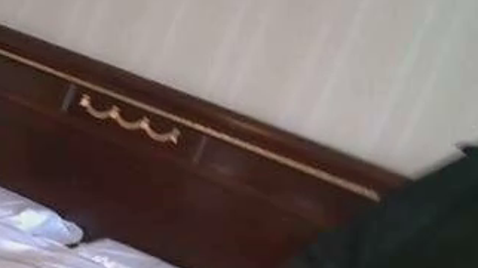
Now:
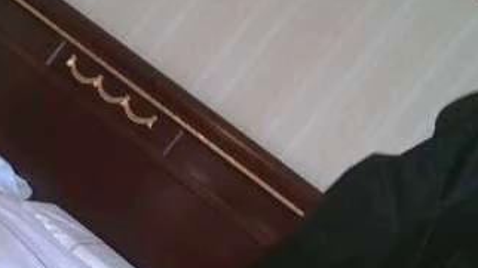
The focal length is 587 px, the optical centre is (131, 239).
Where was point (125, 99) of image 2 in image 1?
[144, 122]
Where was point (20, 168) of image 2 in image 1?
[67, 213]
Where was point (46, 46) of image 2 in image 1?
[58, 94]
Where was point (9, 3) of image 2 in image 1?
[13, 65]
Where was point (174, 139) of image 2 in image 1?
[200, 146]
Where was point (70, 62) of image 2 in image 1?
[84, 102]
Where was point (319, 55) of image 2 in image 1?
[315, 27]
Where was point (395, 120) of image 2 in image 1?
[407, 67]
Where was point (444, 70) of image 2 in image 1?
[442, 5]
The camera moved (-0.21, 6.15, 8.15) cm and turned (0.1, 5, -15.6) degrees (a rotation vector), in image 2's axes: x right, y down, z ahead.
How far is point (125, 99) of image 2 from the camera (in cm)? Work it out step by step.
In image 1: (144, 122)
Lens distortion: small
Corrected for the turn = (144, 122) rotated by (-0.1, -5, 15.6) degrees = (124, 124)
Shift in y = 124 − 99 = 25 px
Pixels from centre = 124 − 239 = -115 px
Depth = (focal length × move down − pixels from centre × move ahead) ÷ shift = (587 × 6.15 − (-115) × 8.15) ÷ 25 = (3610.05 − (-937.25)) ÷ 25 = 4547.3 ÷ 25 = 181.9 cm
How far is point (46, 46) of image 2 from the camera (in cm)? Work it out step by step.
In image 1: (58, 94)
Lens distortion: small
Corrected for the turn = (58, 94) rotated by (-0.1, -5, 15.6) degrees = (48, 72)
Shift in y = 72 − 46 = 26 px
Pixels from centre = 72 − 239 = -167 px
Depth = (focal length × move down − pixels from centre × move ahead) ÷ shift = (587 × 6.15 − (-167) × 8.15) ÷ 26 = (3610.05 − (-1361.05)) ÷ 26 = 4971.1 ÷ 26 = 191.2 cm
